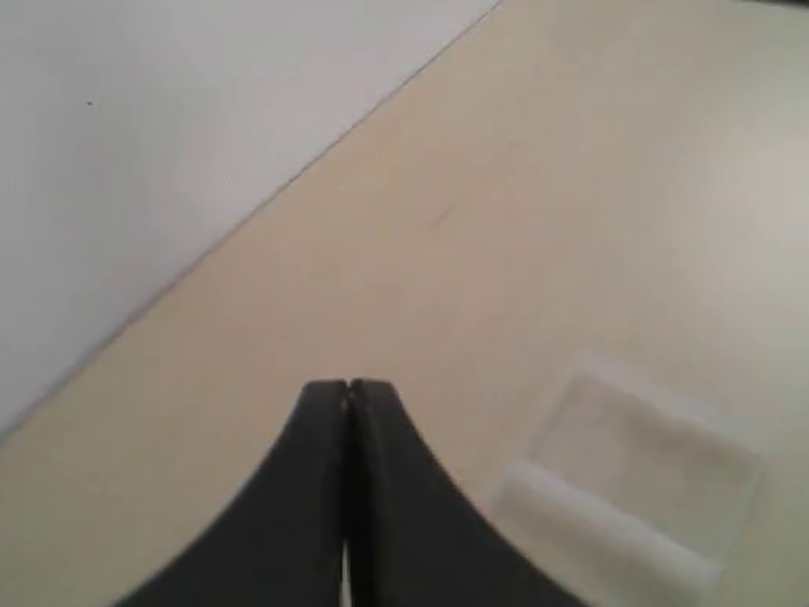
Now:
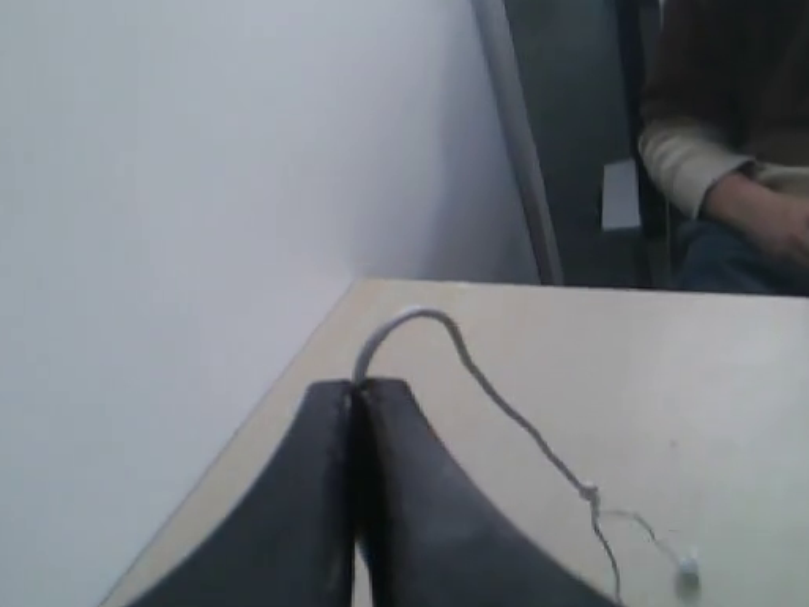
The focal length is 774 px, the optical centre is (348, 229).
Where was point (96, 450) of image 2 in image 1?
[342, 44]
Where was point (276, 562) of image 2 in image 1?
on the gripper
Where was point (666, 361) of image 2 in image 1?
out of view
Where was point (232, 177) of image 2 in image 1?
out of view
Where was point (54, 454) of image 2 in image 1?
[313, 32]
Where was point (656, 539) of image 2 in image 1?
out of view
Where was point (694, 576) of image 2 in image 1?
out of view
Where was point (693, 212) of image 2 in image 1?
out of view
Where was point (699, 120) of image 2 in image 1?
out of view
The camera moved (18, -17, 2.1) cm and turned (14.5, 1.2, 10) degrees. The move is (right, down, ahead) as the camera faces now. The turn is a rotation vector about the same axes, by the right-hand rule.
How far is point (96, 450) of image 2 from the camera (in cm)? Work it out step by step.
Match in image 1: (342, 44)
Lens distortion: small
Corrected for the turn = (342, 44) rotated by (-14.5, -1.2, -10) degrees = (312, 247)
Parallax in x = 312 − 96 = 216 px
Pixels from centre = 312 − 348 = -36 px
Depth = (focal length × move right − pixels from centre × move ahead) ÷ parallax = (774 × 18 − (-36) × 2.1) ÷ 216 = (13932 − (-75.6)) ÷ 216 = 14007.6 ÷ 216 = 64.9 cm
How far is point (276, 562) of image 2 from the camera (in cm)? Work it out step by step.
Match in image 1: it moves with the camera, so can't triangulate
Depth by eye ≈ 7.0 cm
